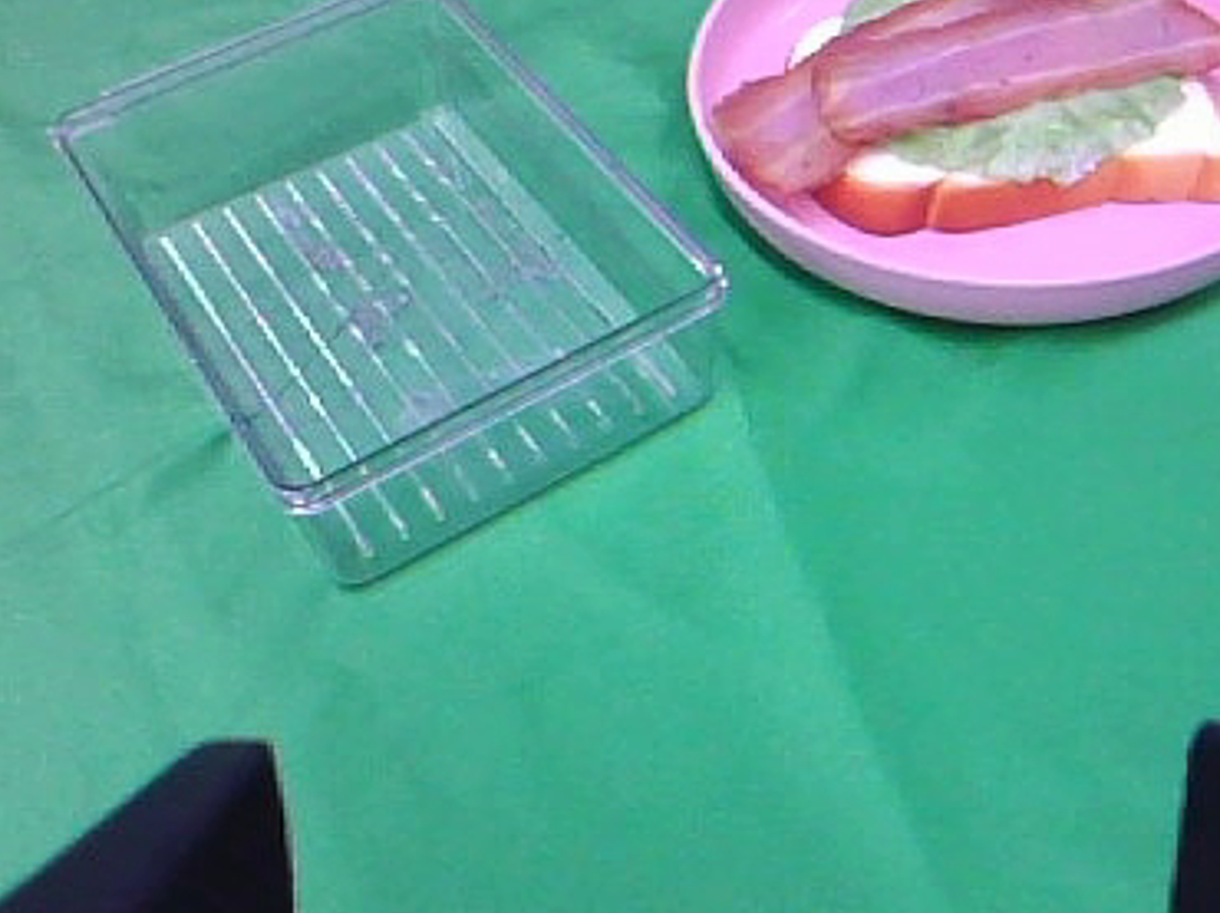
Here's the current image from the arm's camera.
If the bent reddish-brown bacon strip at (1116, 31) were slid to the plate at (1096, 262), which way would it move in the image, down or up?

Down.

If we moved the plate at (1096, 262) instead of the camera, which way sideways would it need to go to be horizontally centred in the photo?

Left.

